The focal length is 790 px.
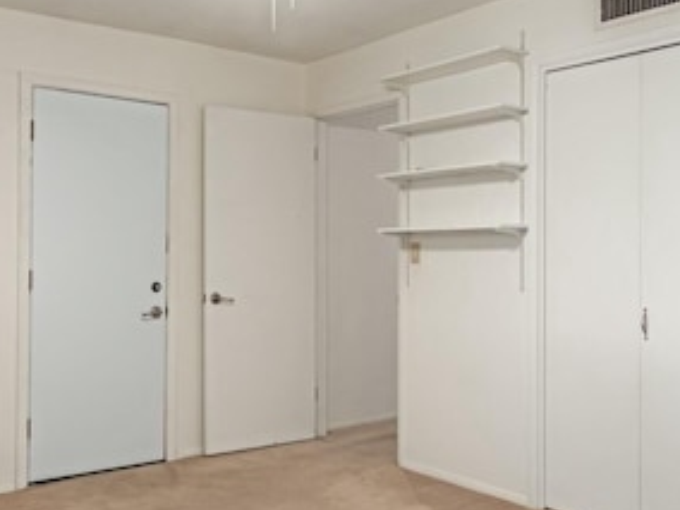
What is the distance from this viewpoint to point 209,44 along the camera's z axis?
4.68m

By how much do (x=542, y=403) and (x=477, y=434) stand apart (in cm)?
45

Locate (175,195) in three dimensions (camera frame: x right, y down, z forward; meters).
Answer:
(-0.96, -0.35, 4.58)

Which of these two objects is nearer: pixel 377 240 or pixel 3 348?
pixel 3 348

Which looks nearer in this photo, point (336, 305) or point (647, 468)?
point (647, 468)

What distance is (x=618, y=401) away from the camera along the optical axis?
3.49 metres

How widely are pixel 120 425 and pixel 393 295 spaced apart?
7.16 feet

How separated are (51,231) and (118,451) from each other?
1266mm

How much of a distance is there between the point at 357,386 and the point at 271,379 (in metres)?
0.80

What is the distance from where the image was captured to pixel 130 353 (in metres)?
4.39

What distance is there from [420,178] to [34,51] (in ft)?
7.04

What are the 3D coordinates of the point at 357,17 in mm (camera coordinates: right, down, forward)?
(91, -1263, 4183)

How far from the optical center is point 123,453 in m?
4.36

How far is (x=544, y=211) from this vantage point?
12.4 feet

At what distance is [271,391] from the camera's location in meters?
4.95

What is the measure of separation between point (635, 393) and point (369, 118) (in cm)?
256

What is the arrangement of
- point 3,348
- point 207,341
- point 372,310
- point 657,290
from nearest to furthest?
point 657,290 → point 3,348 → point 207,341 → point 372,310

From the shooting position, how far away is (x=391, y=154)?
5730mm

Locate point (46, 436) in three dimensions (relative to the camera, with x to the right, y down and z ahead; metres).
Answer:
(-1.54, 0.95, 4.10)

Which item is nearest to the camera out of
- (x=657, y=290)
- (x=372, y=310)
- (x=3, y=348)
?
(x=657, y=290)

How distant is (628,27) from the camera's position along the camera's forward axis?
134 inches

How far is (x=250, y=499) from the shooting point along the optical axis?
3872mm
